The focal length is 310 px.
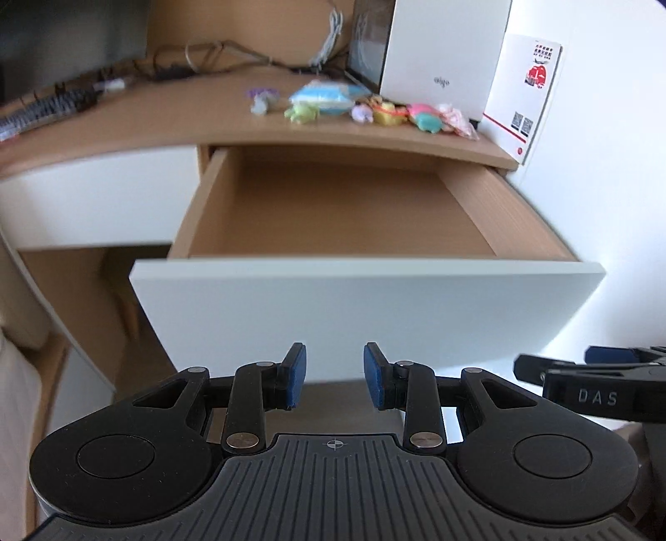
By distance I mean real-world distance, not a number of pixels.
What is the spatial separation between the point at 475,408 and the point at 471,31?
1.890 ft

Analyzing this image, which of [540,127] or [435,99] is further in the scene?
[435,99]

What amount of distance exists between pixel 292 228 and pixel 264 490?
39.5 cm

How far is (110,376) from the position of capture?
0.84m

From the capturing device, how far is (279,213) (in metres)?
0.45

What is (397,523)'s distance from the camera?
0.125ft

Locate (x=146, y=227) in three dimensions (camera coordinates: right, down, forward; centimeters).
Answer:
(-30.3, -7.3, 44.4)

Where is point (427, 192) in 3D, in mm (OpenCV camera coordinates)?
(175, -148, 551)

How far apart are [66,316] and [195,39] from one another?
83.2 centimetres

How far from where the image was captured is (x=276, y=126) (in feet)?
1.23

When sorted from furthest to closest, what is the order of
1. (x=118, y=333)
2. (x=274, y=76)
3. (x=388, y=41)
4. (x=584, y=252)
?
(x=118, y=333) > (x=274, y=76) > (x=388, y=41) > (x=584, y=252)

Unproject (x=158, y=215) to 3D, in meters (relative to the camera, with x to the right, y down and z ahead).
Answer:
(-0.272, -0.089, 0.433)

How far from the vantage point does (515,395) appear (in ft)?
0.24

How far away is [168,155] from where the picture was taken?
0.37 metres

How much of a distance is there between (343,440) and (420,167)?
620mm

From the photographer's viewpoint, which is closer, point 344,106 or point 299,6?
point 344,106

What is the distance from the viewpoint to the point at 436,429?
0.06 metres

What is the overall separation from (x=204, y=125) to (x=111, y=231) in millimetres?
252

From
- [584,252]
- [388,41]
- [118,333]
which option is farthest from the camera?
[118,333]

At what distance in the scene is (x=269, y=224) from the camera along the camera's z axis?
426 mm

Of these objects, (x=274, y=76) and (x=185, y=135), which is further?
(x=274, y=76)

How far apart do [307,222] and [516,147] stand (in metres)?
0.36

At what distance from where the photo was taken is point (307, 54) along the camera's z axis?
69.9 centimetres
